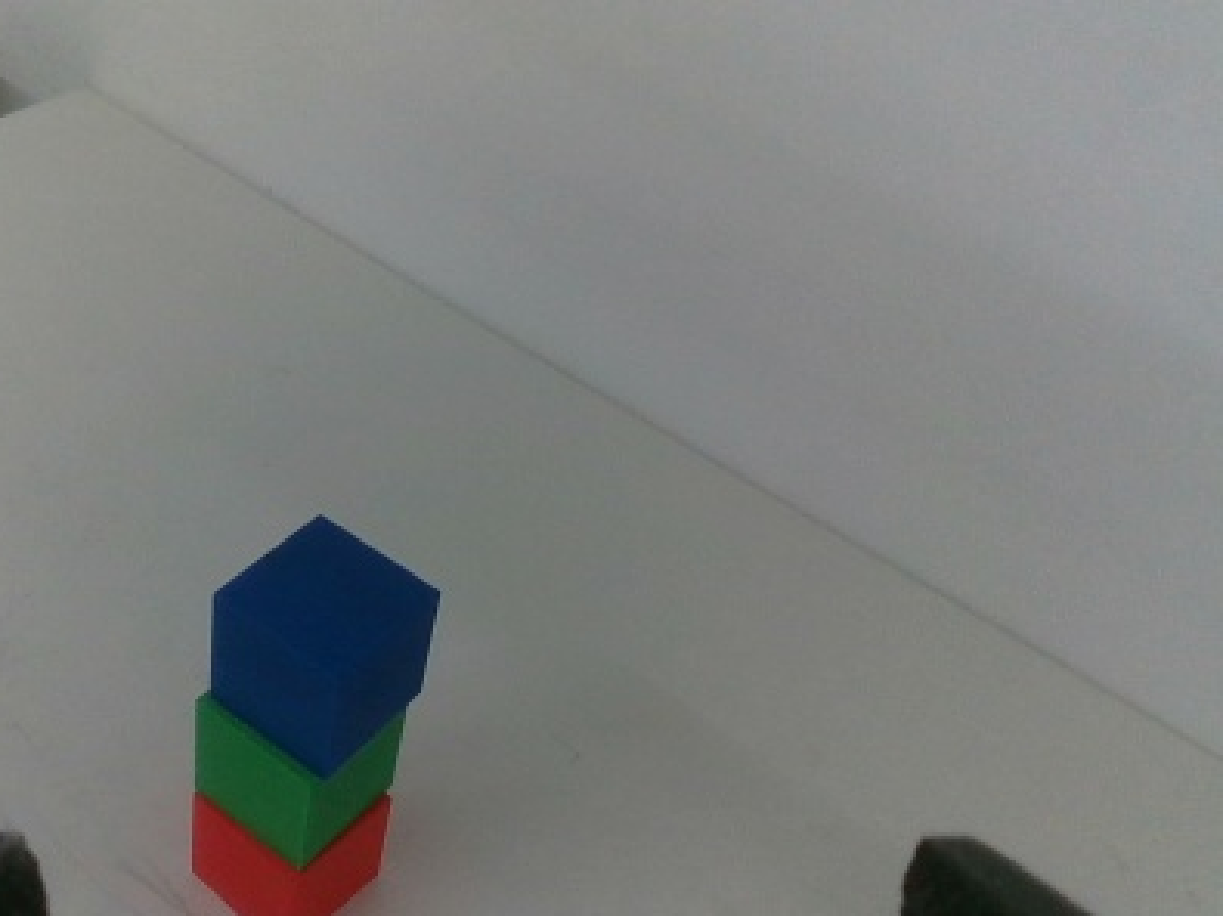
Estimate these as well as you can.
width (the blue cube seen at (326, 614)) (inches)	3
